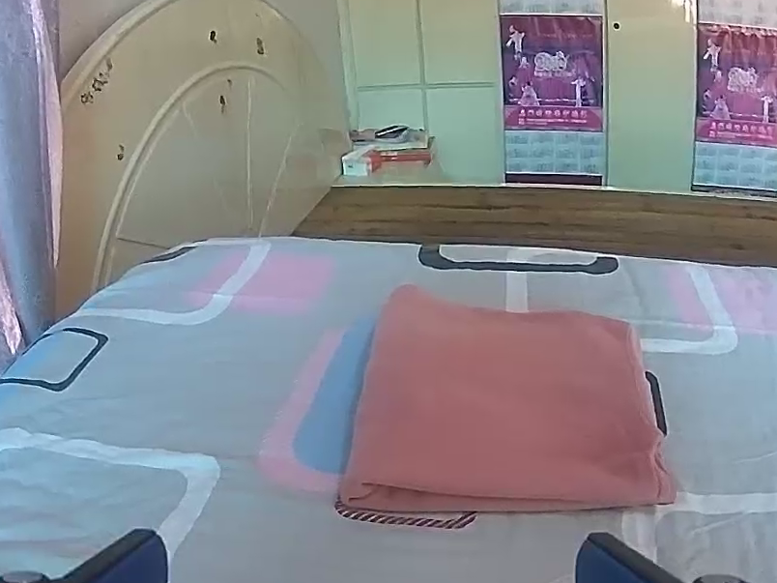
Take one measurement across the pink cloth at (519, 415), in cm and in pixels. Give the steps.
Actual size ≈ 25.9 cm
Endpoints: (361, 392), (663, 437)
Apparent size = sqrt((663 - 361)^2 + (437 - 392)^2) = 305 px
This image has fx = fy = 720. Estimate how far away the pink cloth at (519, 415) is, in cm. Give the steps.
Distance from the camera = focal length * actual size / apparent size = 720 * 25.9 / 305 = 61.1 cm
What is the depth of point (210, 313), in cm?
80.5
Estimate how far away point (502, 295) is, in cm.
81.8
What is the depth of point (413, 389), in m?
0.617
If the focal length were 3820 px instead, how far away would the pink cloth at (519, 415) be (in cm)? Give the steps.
Distance from the camera = focal length * actual size / apparent size = 3820 * 25.9 / 305 = 324.4 cm
